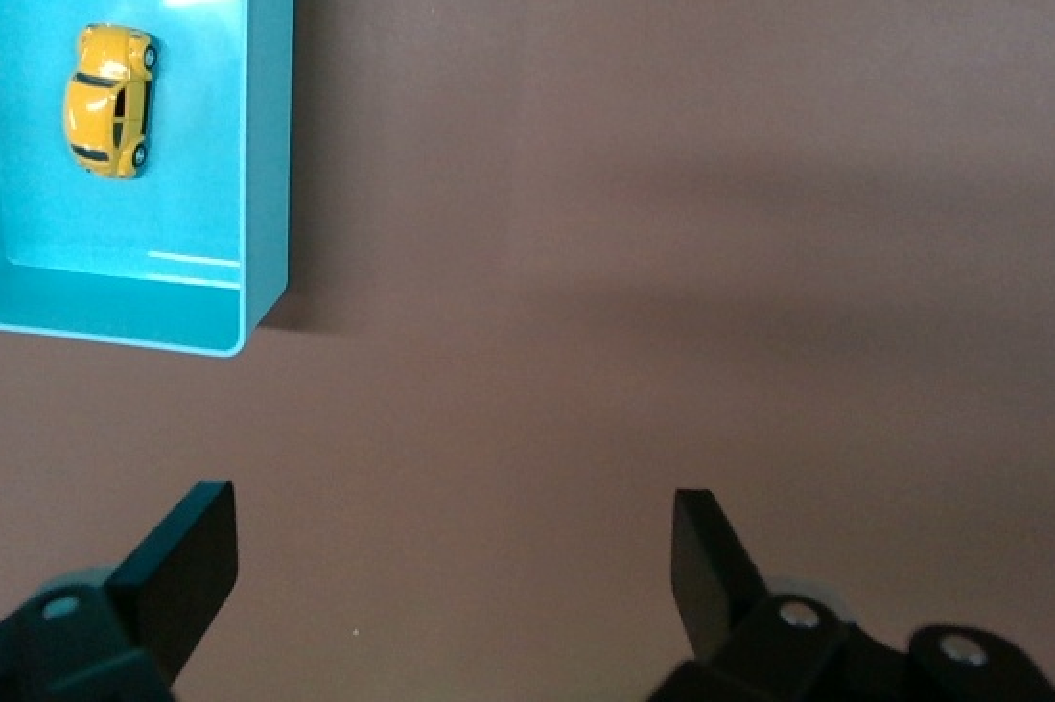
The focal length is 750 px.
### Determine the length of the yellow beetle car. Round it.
10 centimeters

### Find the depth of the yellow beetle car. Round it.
49 centimeters

